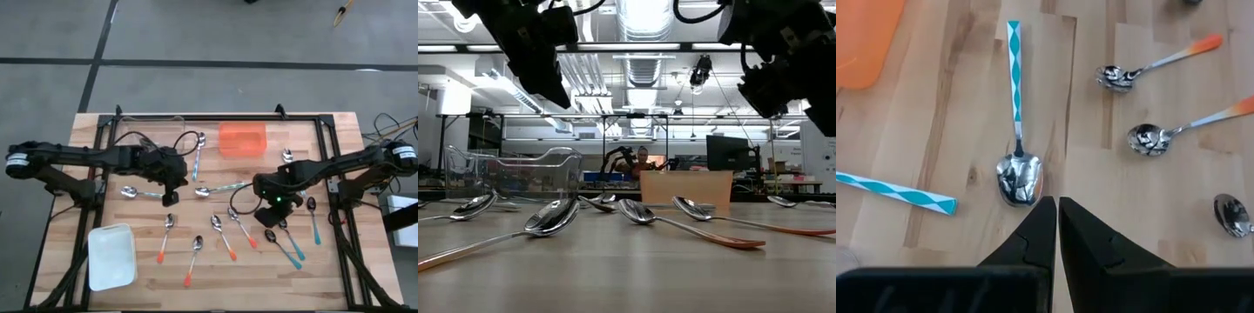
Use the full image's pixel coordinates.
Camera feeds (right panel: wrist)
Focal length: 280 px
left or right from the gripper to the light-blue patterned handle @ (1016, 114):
Left.
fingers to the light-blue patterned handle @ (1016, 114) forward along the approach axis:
170 millimetres.
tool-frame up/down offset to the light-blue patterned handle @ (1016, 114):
4 millimetres up.
